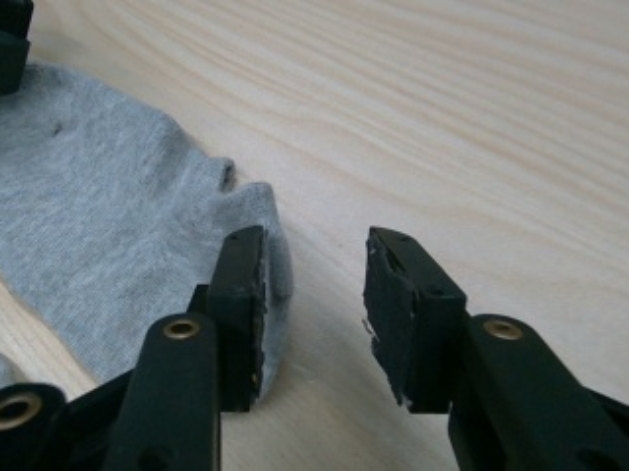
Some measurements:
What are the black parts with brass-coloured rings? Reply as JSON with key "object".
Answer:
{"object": "gripper fingers"}
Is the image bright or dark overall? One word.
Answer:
Bright
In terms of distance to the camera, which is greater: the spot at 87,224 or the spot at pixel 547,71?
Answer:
Looking at the spot at 87,224 and the spot at pixel 547,71, the one further back is the spot at pixel 547,71.
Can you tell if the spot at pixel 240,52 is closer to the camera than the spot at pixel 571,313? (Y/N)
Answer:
N
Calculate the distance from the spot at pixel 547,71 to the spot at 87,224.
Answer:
The direct distance between the spot at pixel 547,71 and the spot at 87,224 works out to 18.3 cm.
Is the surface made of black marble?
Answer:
No, the surface is pale with a wood grain.
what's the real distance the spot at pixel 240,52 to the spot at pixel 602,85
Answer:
Between the spot at pixel 240,52 and the spot at pixel 602,85, the distance is 14.5 cm.
